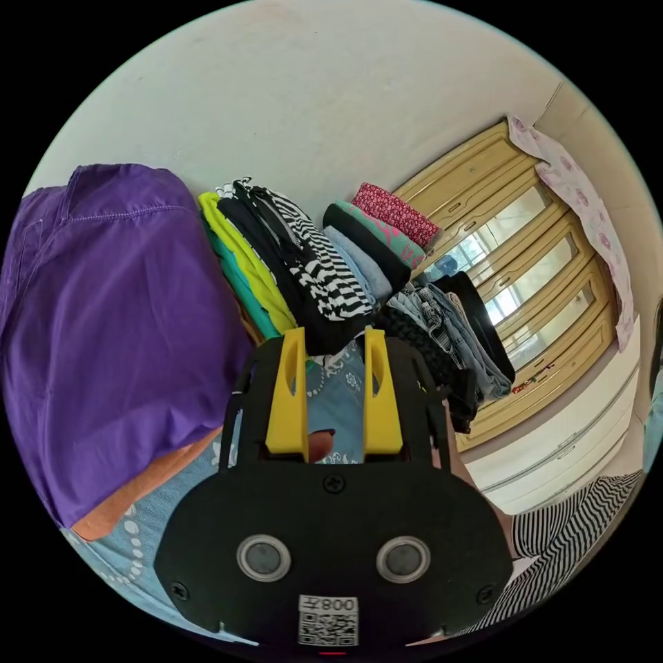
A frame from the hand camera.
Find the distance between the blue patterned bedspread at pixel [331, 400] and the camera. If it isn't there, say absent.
306 millimetres
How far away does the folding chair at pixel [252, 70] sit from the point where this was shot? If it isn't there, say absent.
absent
